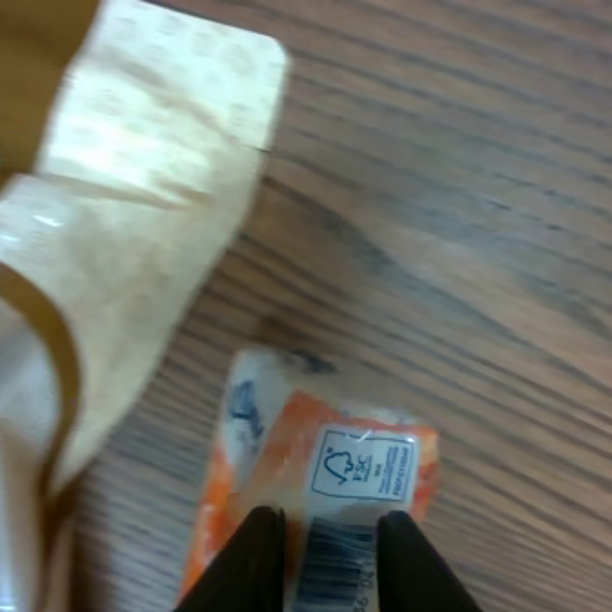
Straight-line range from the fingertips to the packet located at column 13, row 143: 4.0 in.
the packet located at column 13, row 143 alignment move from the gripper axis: Left 2.6 in and up 2.2 in.
